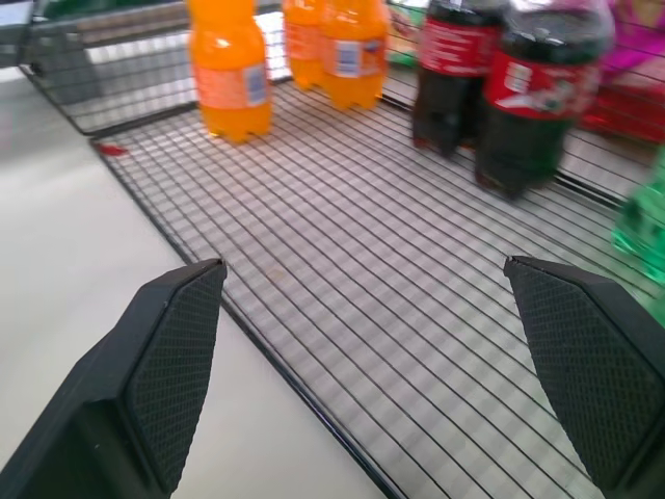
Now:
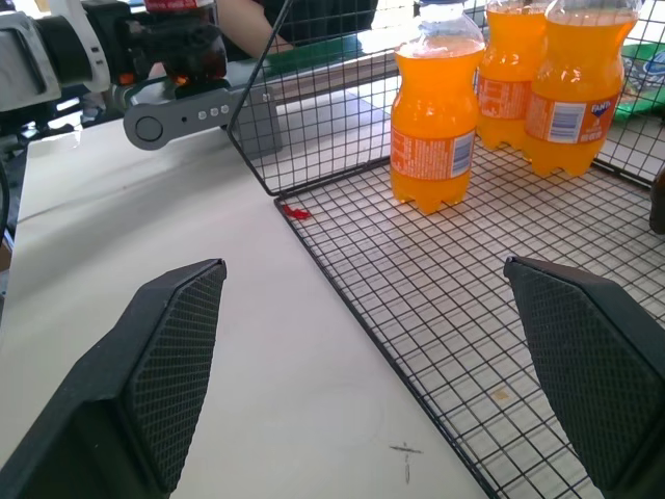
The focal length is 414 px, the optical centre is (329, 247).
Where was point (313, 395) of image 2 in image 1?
[115, 295]
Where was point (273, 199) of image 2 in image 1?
[87, 138]
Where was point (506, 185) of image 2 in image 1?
[310, 118]
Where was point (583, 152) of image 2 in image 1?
[366, 86]
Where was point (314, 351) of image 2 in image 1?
[119, 262]
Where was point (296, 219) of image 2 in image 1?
[112, 156]
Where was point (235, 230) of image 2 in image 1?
[44, 170]
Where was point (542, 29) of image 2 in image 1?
out of view
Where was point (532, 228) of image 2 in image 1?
[327, 152]
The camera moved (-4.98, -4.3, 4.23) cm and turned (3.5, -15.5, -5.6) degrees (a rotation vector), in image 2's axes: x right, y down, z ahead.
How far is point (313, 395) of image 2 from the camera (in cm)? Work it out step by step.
Same point in image 1: (115, 295)
Lens distortion: small
Without the rotation = (115, 295) rotated by (-3.5, 15.5, 5.6) degrees = (237, 301)
Parallax in y = 301 - 395 = -94 px
Pixels from centre = 301 - 247 = 54 px
Depth = (focal length × move down - pixels from centre × move ahead) / parallax = (414 × (-4.3) - 54 × 4.23) / (-94) = (-1780.2 - 228.42) / (-94) = -2008.62 / (-94) = 21.4 cm
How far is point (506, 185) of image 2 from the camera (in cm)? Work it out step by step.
Same point in image 1: (310, 118)
Lens distortion: small
Without the rotation = (310, 118) rotated by (-3.5, 15.5, 5.6) degrees = (435, 146)
Parallax in x = 435 - 506 = -71 px
Pixels from centre = 435 - 329 = 106 px
Depth = (focal length × move right - pixels from centre × move ahead) / parallax = (414 × (-4.98) - 106 × 4.23) / (-71) = (-2061.72 - 448.38) / (-71) = -2510.1 / (-71) = 35.4 cm
